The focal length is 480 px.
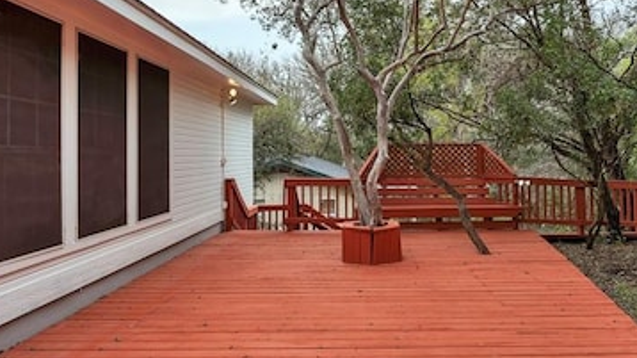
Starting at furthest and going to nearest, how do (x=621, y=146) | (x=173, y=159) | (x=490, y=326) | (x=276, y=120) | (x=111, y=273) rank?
(x=276, y=120), (x=621, y=146), (x=173, y=159), (x=111, y=273), (x=490, y=326)

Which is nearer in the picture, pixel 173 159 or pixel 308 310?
pixel 308 310

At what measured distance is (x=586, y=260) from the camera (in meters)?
6.25

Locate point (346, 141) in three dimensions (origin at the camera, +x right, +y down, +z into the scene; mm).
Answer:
(351, -453, 5633)

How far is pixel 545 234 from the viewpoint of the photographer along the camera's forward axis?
7.59 meters

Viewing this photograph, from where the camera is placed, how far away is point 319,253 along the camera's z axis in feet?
18.2

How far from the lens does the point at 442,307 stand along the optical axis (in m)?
3.60

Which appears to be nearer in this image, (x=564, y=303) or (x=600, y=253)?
(x=564, y=303)

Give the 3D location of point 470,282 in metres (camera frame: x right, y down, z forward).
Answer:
(1.37, 0.91, 4.23)

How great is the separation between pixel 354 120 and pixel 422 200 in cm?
159

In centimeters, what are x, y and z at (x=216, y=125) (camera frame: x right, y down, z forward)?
(-152, -84, 751)

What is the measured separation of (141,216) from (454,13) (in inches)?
217

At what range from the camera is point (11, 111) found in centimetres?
311

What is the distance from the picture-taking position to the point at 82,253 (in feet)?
12.8

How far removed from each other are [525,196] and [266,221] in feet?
20.7

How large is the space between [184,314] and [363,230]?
202 centimetres

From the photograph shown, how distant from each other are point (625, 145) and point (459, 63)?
3.48m

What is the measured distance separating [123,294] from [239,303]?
104 centimetres

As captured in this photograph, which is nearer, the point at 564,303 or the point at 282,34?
the point at 564,303

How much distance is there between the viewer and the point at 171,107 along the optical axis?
18.6 ft

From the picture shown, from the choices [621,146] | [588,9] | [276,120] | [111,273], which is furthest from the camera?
[276,120]

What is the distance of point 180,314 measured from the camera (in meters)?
3.68

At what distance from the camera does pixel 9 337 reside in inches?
126
